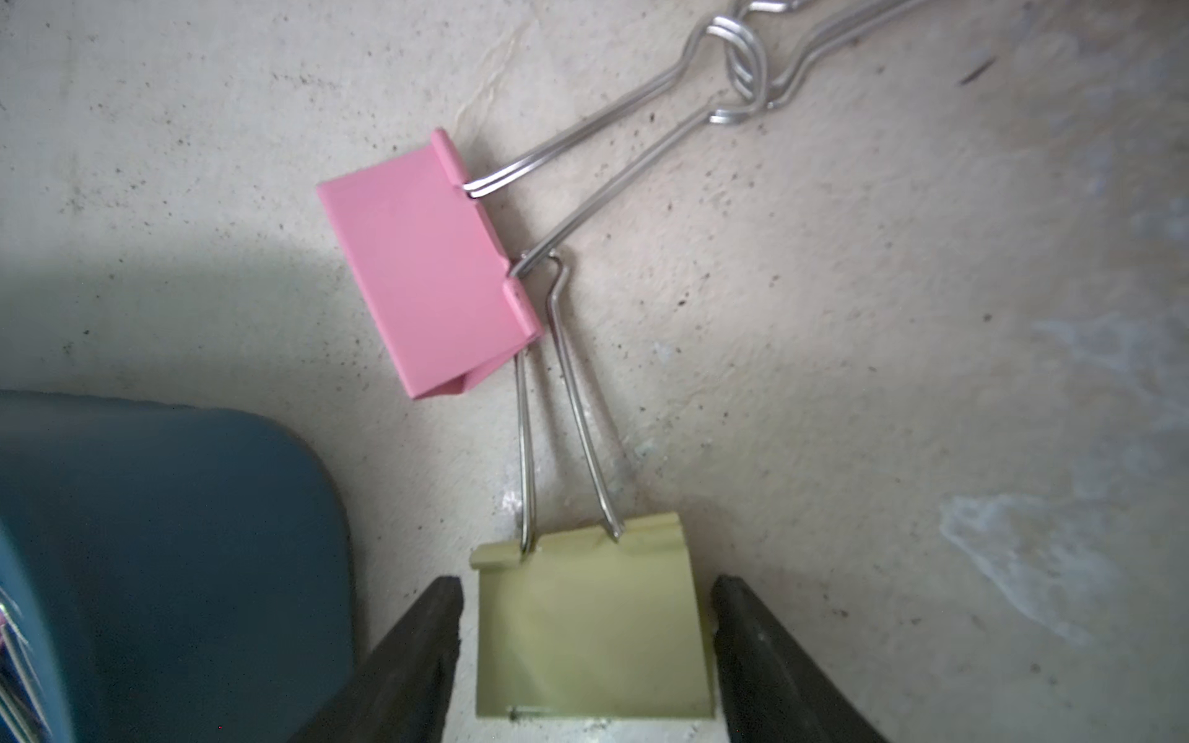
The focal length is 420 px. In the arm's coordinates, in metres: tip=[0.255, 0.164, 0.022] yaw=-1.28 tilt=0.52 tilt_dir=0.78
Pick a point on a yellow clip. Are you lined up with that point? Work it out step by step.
Yellow clip: at (592, 636)
Spot straight below the gripper: (590, 607)
Offset right in the picture ≈ 0.001 m
Offset up in the picture ≈ -0.002 m
Picture right, in the arm's axes = (cos(yaw), sin(yaw)) = (cos(-1.28), sin(-1.28)) = (0.287, -0.958)
Picture up, in the arm's axes = (-sin(yaw), cos(yaw)) = (0.958, 0.287)
Move = offset right * picture right + offset up * picture up = 0.001 * (0.287, -0.958) + (-0.002) * (0.958, 0.287) = (-0.002, -0.002) m
Goal = tip + move = (0.255, 0.164) + (-0.002, -0.002) = (0.253, 0.162) m
Distance to move = sqrt((-0.002)^2 + (-0.002)^2) = 0.003 m
Lined up (within 0.02 m)? 0.003 < 0.02, so yes
